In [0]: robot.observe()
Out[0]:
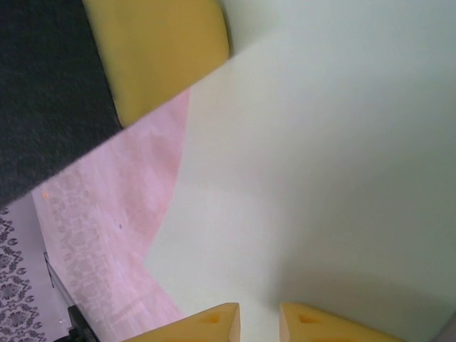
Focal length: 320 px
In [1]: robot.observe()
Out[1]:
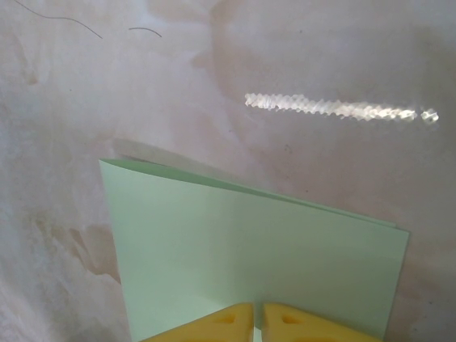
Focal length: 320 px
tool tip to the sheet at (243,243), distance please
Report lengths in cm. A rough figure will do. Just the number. 2
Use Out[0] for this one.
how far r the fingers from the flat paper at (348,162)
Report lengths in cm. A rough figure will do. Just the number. 5
